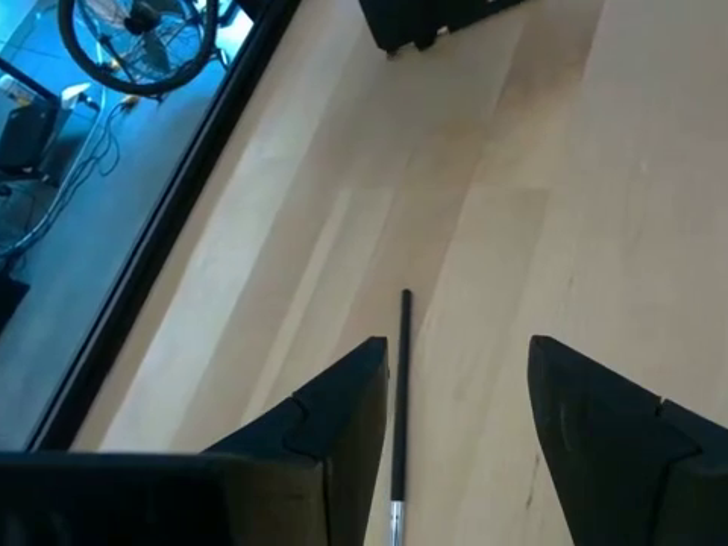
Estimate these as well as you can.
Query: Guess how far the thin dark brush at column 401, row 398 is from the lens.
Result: 24.6 cm.
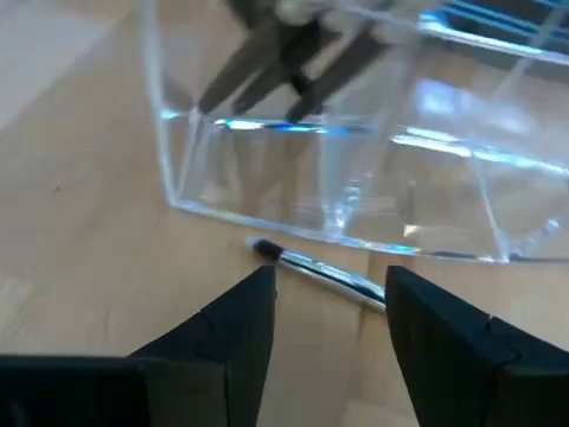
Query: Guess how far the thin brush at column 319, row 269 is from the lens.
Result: 13.4 cm.
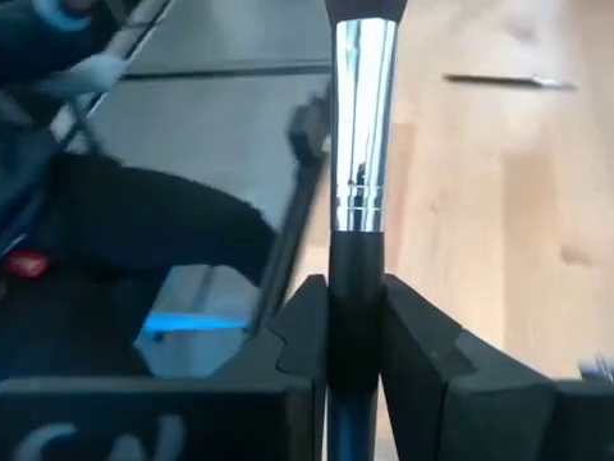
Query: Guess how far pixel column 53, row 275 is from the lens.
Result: 66.2 cm.
